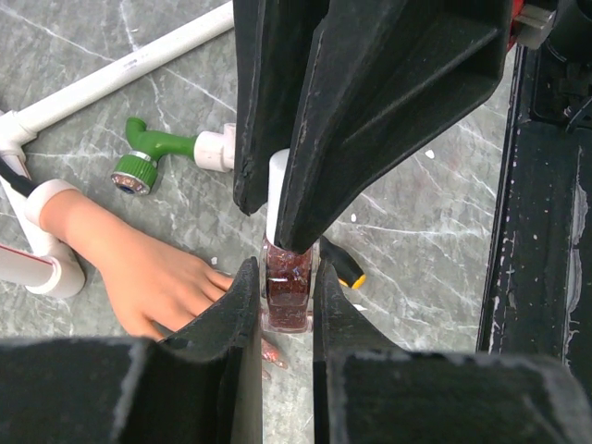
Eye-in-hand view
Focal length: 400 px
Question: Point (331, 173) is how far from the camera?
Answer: 0.11 m

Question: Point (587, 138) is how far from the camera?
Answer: 0.40 m

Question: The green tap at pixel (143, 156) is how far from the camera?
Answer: 0.40 m

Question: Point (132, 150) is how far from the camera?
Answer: 0.41 m

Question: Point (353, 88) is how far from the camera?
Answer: 0.09 m

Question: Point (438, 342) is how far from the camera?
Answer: 0.35 m

